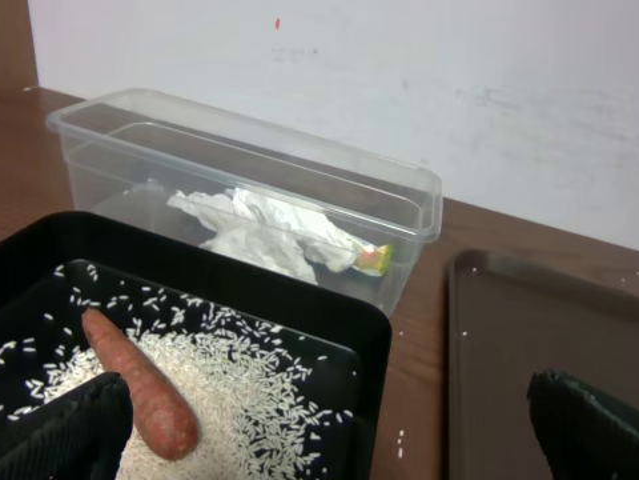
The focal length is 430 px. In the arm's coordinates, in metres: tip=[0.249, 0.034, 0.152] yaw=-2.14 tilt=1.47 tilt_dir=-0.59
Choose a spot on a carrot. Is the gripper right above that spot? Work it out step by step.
Carrot: at (167, 422)
Spot straight below the gripper: below the picture
Offset right in the picture ≈ -0.053 m
Offset up in the picture ≈ 0.075 m
Picture right, in the arm's axes = (cos(yaw), sin(yaw)) = (cos(-2.14), sin(-2.14)) = (-0.539, -0.842)
Picture up, in the arm's axes = (-sin(yaw), cos(yaw)) = (0.842, -0.539)
Move = offset right * picture right + offset up * picture up = -0.053 * (-0.539, -0.842) + 0.075 * (0.842, -0.539) = (0.092, 0.004) m
Target = tip + move = (0.249, 0.034) + (0.092, 0.004) = (0.341, 0.038) m
Distance to move = sqrt(0.092^2 + 0.004^2) = 0.092 m
Lined up (within 0.02 m)? 0.092 >= 0.02, so no
